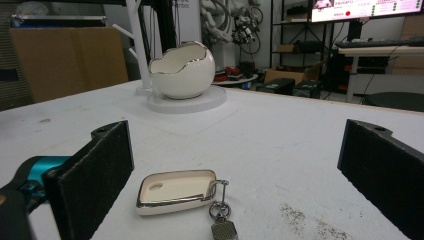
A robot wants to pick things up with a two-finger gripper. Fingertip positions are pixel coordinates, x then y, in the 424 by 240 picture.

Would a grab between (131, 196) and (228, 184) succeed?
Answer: Yes

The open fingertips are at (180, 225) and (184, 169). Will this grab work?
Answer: Yes

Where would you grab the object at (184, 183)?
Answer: [[162, 170], [172, 229]]

